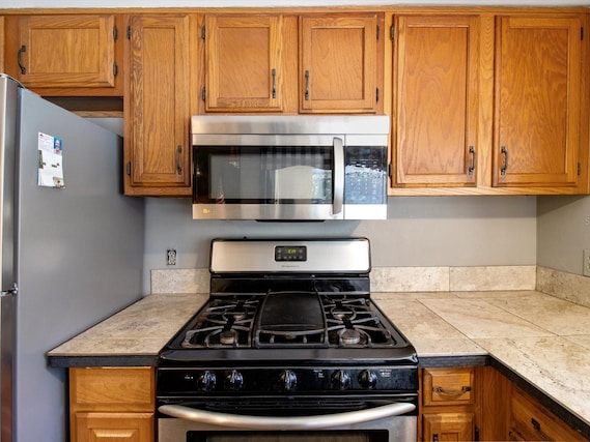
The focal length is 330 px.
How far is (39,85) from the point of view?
56.2 inches

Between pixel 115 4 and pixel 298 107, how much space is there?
3.04ft

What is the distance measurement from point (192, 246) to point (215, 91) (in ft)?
2.66

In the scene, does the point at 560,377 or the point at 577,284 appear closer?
the point at 560,377

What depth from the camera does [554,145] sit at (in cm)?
147

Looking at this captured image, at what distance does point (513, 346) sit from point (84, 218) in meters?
1.58

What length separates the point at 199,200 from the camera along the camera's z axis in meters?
1.37

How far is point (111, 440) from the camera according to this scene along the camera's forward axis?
1.07 m

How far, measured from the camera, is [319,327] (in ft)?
3.94

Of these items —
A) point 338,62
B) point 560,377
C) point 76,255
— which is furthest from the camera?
point 338,62

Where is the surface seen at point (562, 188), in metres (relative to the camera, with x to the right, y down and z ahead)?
(1.21, -0.14, 1.48)

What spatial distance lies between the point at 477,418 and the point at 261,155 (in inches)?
48.1

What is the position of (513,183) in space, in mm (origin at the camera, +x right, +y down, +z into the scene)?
(983, -167, 1476)

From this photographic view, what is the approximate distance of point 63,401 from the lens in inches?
42.9

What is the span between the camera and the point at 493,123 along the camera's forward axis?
1.46 m

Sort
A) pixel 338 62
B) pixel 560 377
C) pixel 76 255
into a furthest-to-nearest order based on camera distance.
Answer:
pixel 338 62
pixel 76 255
pixel 560 377

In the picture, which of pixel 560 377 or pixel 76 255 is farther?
pixel 76 255

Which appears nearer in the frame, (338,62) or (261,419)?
(261,419)

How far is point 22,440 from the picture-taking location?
0.93 metres

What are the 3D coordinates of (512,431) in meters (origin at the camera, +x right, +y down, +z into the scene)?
(0.68, 0.65, 1.02)

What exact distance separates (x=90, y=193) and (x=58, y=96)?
570 mm

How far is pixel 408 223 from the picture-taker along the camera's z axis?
1.79 meters

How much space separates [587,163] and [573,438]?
1204mm
